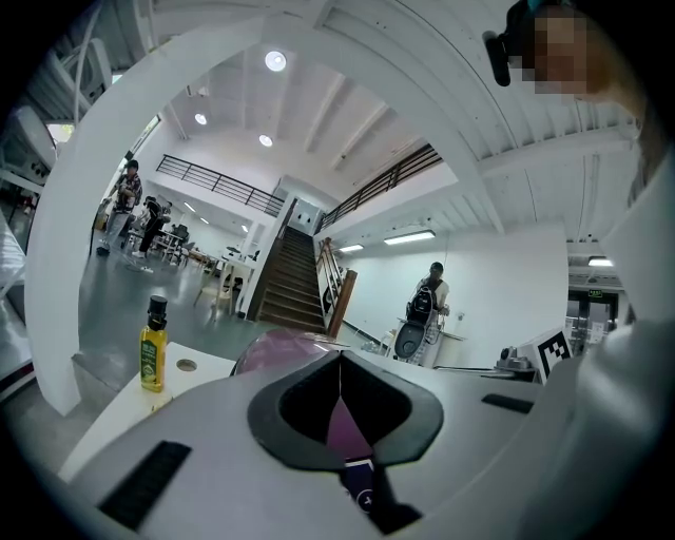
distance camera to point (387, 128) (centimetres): 412
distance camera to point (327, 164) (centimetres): 676
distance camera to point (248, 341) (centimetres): 160
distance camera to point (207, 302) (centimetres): 213
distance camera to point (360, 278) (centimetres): 477
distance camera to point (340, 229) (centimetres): 418
